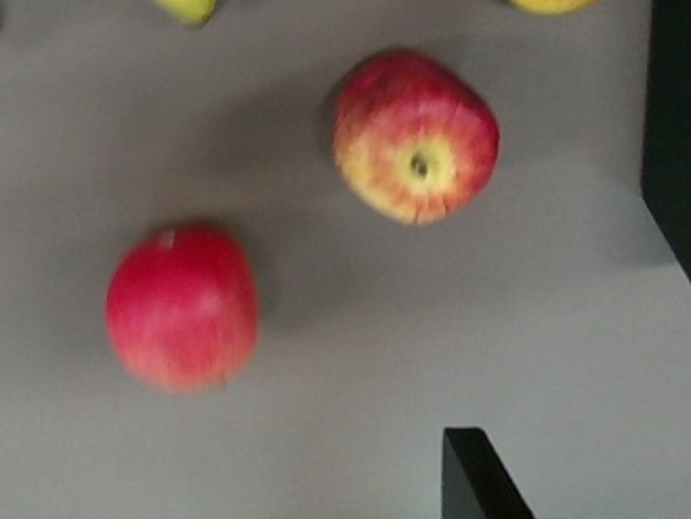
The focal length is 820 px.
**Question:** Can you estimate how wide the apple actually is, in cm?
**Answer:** 7.7

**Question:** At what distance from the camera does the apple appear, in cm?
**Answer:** 34.0

